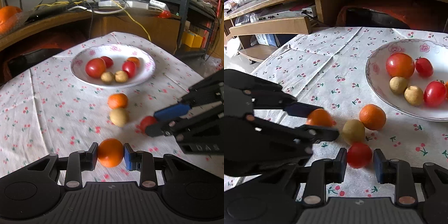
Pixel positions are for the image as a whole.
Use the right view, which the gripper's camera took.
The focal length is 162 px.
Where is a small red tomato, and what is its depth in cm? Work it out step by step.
Pixel: (359, 154)
Opposite edges: (359, 142), (359, 168)
Apparent span = 168 - 142 = 26 px
True span ≈ 2.5 cm
Distance = focal length * true span / apparent span = 162 * 2.5 / 26 = 15.6 cm
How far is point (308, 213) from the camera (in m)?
0.046
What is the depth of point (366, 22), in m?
0.429
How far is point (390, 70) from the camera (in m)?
0.224
